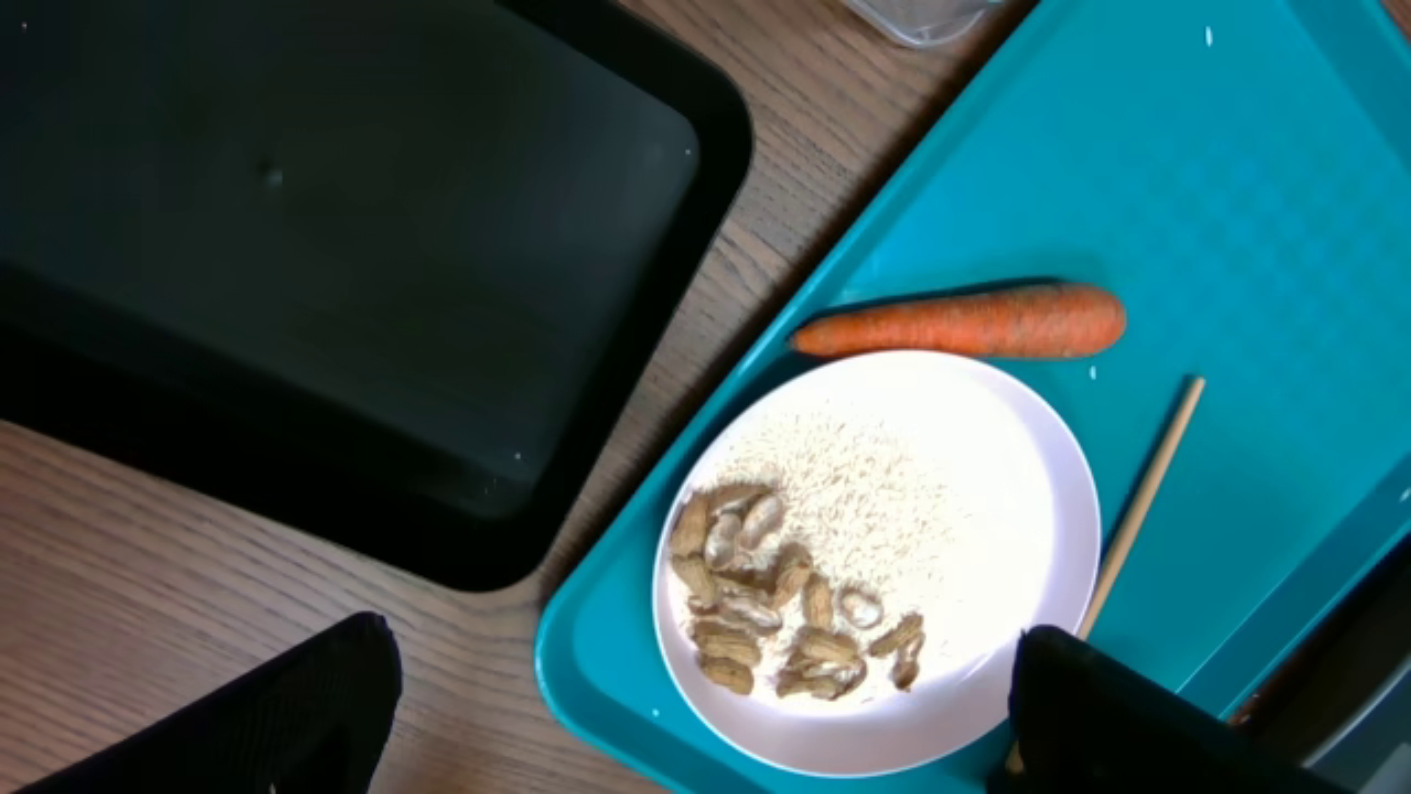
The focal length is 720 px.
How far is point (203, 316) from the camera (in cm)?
23.8
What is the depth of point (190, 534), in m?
0.26
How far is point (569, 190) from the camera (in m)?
0.25
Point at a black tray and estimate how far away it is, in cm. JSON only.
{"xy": [360, 217], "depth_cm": 23.9}
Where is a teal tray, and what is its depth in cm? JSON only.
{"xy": [1162, 162], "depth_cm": 27.9}
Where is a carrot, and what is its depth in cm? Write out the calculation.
Location: (1050, 320)
Edges: (816, 320), (1125, 320)
Apparent size = 1125 − 816 = 309 px
Physical size ≈ 12.0 cm
Depth = focal length × physical size ÷ apparent size = 720 × 12.0 ÷ 309 = 28.0 cm
